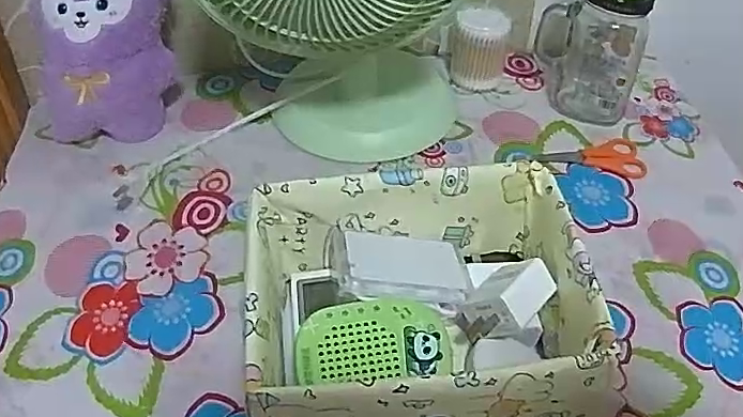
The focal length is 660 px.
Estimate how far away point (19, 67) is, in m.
0.59
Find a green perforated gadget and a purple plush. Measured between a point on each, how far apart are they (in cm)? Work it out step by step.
Green perforated gadget: at (369, 351), depth ~ 38.1 cm
Purple plush: at (102, 28), depth ~ 50.0 cm
Offset across the image ~ 35.0 cm
Depth offset = 50.0 - 38.1 = 11.9 cm
Distance = sqrt(offset across the image**2 + depth offset**2) = sqrt(35.0**2 + 11.9**2) = 37.0 cm
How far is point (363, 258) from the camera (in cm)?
40.7
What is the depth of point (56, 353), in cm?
43.0
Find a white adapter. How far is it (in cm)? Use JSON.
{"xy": [514, 295], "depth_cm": 37.9}
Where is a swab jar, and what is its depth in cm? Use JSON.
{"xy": [479, 46], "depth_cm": 59.8}
